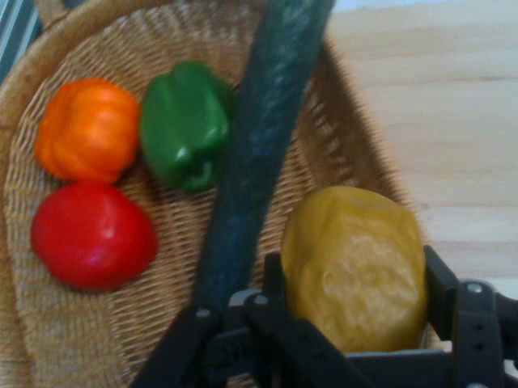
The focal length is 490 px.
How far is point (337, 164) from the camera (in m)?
0.34
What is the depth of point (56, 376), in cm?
31.9
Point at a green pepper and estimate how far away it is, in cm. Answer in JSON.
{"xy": [184, 123], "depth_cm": 31.6}
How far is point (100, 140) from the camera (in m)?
0.33
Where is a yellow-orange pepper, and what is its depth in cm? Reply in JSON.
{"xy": [355, 266], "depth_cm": 15.2}
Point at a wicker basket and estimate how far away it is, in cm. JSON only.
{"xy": [73, 323], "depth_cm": 34.1}
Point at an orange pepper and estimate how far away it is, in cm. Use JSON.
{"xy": [87, 130], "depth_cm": 33.0}
